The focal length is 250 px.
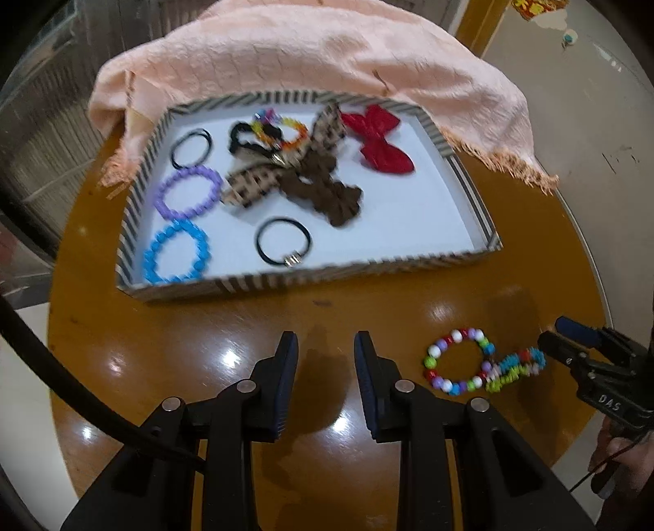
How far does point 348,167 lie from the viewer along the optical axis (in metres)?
0.245

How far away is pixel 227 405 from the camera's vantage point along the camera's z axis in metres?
0.066

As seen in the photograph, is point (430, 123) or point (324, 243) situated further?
point (430, 123)

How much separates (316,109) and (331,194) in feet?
0.501

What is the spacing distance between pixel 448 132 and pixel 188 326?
428 mm

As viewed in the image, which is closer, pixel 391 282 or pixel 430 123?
pixel 391 282

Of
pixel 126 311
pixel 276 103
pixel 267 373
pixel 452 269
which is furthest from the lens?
pixel 276 103

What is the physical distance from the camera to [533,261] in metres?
0.254

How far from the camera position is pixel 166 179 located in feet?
0.666

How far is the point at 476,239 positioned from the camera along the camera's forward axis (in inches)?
9.14

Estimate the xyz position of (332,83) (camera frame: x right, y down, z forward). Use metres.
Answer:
(0.006, -0.261, 0.271)

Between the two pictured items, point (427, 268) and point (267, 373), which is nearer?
point (267, 373)

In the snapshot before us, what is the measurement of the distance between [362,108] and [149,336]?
1.117 ft

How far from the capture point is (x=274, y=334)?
6.88 inches

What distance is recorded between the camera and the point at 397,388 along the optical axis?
0.076 meters

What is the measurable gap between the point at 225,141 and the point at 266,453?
297mm

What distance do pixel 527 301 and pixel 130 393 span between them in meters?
0.405

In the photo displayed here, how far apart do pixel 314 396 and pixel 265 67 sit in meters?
0.357

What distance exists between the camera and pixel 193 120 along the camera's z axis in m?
0.230

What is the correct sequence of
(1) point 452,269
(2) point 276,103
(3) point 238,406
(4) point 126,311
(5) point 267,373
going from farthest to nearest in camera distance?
(2) point 276,103 → (1) point 452,269 → (4) point 126,311 → (5) point 267,373 → (3) point 238,406

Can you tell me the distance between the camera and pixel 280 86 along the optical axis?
0.871 ft

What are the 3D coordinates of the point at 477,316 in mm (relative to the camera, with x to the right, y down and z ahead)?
(143, 40, 207)

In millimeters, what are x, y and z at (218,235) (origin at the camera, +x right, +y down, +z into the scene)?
(-91, -32, 193)
